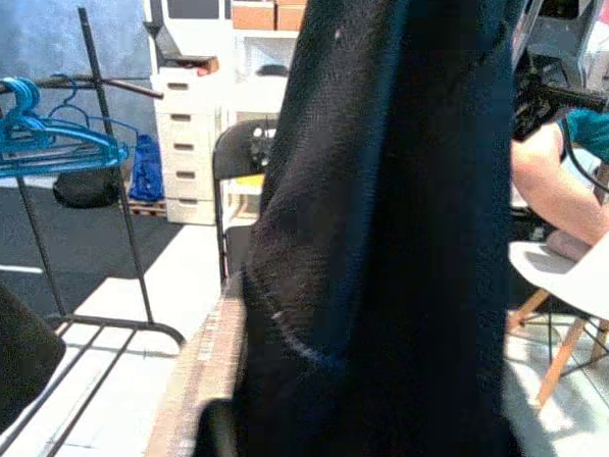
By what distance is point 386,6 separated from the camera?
6.3 cm

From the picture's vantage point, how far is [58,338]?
641 millimetres

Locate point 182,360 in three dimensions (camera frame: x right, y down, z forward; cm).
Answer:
(-2.1, 2.2, 6.8)

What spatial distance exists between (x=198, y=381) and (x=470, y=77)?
0.062 meters

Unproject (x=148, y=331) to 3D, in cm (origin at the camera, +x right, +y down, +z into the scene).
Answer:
(-42.2, 27.7, 109.5)

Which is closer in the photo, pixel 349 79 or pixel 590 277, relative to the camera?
pixel 349 79

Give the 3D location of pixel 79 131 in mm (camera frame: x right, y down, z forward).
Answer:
(-464, -201, 830)

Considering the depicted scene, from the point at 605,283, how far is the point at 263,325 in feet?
3.565

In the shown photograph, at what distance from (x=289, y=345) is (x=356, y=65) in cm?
4.6

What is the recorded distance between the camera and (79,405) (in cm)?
97.9

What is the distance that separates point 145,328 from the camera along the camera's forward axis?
1.017 meters

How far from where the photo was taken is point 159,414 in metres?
0.063

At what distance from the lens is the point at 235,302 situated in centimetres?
7.1

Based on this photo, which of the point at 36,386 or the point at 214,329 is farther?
the point at 36,386

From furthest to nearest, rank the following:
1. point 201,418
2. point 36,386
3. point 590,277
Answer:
point 590,277
point 36,386
point 201,418

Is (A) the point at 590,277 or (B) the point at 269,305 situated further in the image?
(A) the point at 590,277

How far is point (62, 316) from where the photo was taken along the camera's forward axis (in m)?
1.014

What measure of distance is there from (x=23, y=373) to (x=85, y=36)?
0.717m

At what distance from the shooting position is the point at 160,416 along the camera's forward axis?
0.207 ft

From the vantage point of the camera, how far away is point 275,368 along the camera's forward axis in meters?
0.068

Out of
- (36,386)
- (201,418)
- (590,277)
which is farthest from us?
(590,277)

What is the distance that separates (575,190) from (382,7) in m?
1.109
